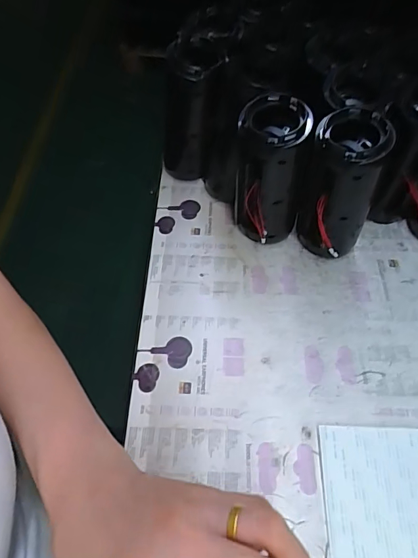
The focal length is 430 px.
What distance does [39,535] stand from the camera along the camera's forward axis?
0.323 m

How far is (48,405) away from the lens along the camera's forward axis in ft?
1.000

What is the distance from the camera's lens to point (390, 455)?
0.336m

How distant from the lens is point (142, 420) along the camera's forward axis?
1.164ft

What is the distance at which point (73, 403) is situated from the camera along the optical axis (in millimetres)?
312

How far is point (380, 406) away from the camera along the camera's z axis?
364 millimetres

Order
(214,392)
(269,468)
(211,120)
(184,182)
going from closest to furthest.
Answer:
(269,468) → (214,392) → (211,120) → (184,182)

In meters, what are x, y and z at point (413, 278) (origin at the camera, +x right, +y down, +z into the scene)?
(0.210, 0.000, 0.445)

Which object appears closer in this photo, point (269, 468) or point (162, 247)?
point (269, 468)

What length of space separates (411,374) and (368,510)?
0.411 feet

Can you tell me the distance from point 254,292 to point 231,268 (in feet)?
0.115

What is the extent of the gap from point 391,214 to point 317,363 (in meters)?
0.197

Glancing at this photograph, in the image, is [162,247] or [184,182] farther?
[184,182]

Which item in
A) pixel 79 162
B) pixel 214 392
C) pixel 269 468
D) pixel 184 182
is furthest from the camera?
pixel 79 162

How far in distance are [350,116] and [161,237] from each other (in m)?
0.223

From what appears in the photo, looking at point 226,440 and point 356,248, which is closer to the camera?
point 226,440

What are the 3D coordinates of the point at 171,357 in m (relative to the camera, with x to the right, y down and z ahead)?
(-0.033, 0.070, 0.386)

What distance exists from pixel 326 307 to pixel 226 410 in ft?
0.466

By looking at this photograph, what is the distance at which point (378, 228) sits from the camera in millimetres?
482

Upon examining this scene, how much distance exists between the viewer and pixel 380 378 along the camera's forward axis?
1.242 feet

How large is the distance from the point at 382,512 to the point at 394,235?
0.930ft

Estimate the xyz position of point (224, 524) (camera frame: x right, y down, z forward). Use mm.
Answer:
(8, 128, 225)

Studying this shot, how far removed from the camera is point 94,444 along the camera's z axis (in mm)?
285
